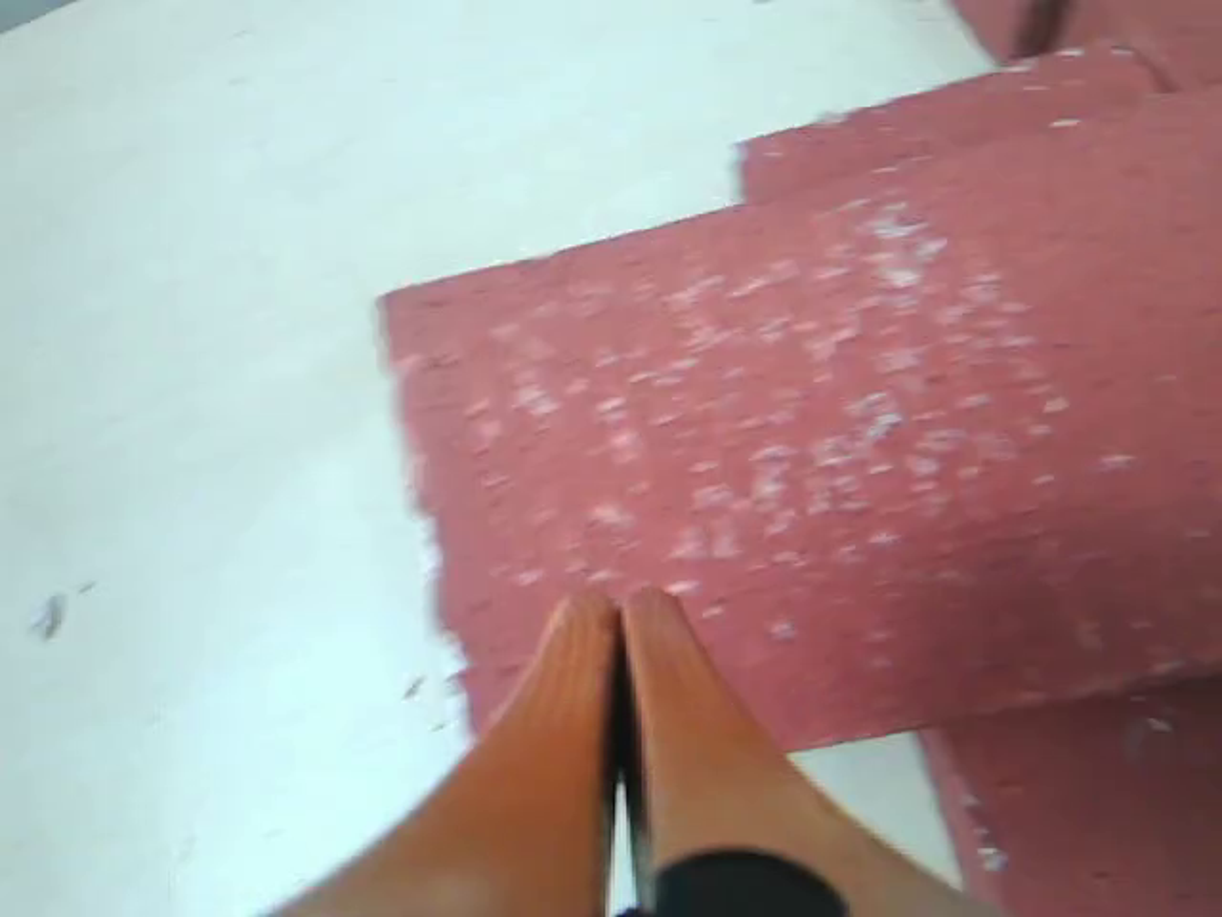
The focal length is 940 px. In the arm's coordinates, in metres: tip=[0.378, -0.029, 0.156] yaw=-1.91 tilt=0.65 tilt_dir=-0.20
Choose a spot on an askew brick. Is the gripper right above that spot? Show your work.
Askew brick: pixel (1083, 807)
Where the gripper would land: (672, 682)
Offset right in the image ≈ 0.093 m
Offset up in the image ≈ -0.027 m
Image right, in the arm's axes = (cos(yaw), sin(yaw)) = (cos(-1.91), sin(-1.91)) = (-0.333, -0.943)
Image up, in the arm's axes = (-sin(yaw), cos(yaw)) = (0.943, -0.333)
Move = offset right × image right + offset up × image up = 0.093 × (-0.333, -0.943) + (-0.027) × (0.943, -0.333) = (-0.056, -0.079) m
New position = tip + move = (0.378, -0.029) + (-0.056, -0.079) = (0.322, -0.108) m
Distance to move = √((-0.056)² + (-0.079)²) = 0.097 m
Lined up (within 0.02 m)? 0.097 ≥ 0.02, so no
